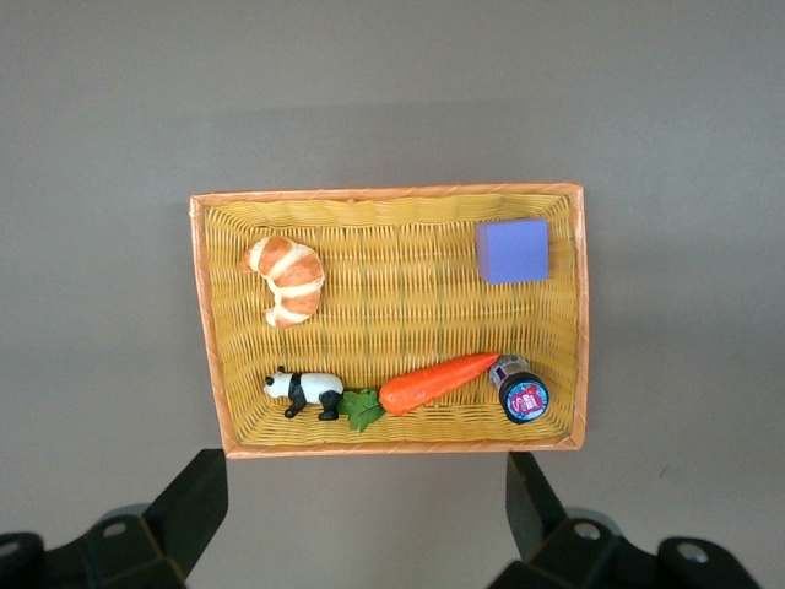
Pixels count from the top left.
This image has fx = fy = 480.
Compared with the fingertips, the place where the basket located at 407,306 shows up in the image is higher.
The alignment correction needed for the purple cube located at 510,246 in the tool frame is 12.4 centimeters right and 8.8 centimeters up.
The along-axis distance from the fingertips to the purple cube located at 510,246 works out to 32.0 centimeters.
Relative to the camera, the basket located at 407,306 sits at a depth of 55.1 centimeters.
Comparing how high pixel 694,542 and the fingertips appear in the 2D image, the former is lower.
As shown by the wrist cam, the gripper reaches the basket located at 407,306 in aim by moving up.
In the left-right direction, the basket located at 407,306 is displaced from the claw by 2.3 centimeters right.
